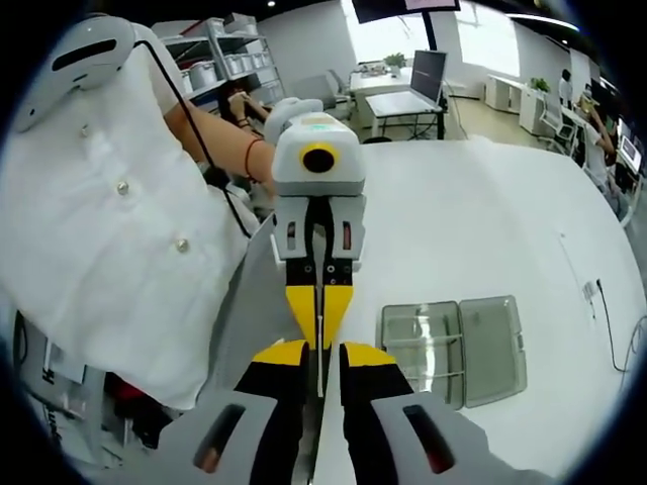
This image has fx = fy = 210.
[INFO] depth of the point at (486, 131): 2072 mm
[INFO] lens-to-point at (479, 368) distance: 207 mm
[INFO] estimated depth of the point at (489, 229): 369 mm
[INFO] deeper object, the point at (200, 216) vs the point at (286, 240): the point at (200, 216)
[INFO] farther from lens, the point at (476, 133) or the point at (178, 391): the point at (476, 133)
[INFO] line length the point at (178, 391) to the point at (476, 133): 3399 mm
